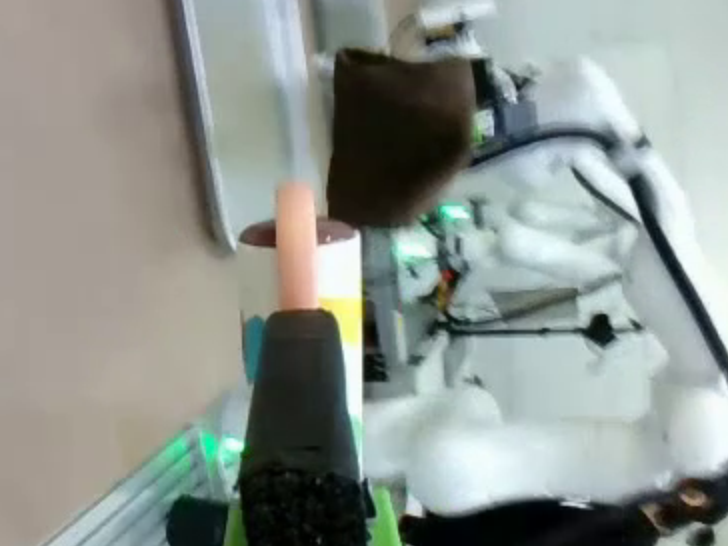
The camera is separated from the spot at x=465, y=329 by two hundred seventy-eight centimetres.
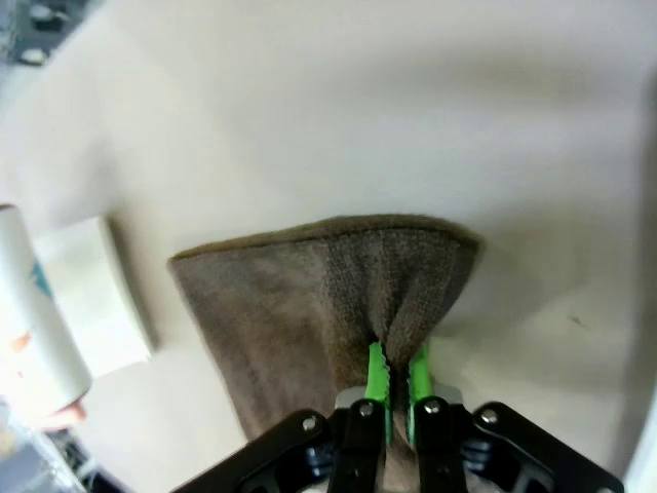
The camera is separated from the cloth @ x=299, y=293 by sixteen centimetres.
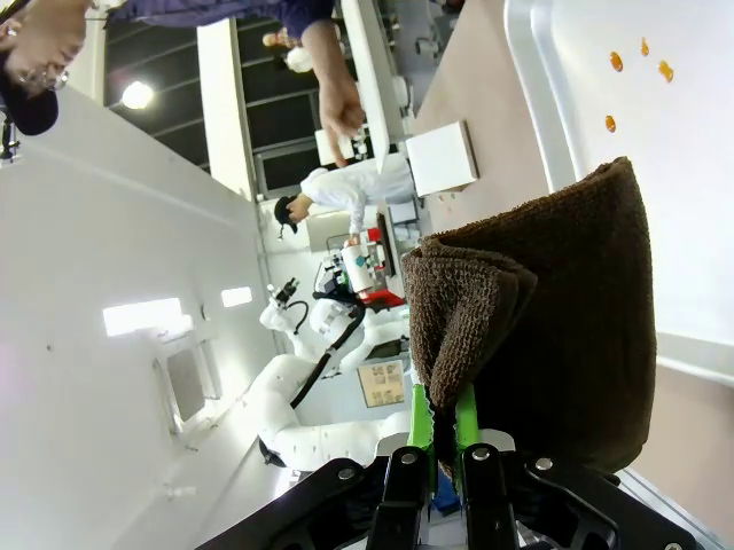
The camera is separated from the brown cloth @ x=551, y=321 by thirteen centimetres.
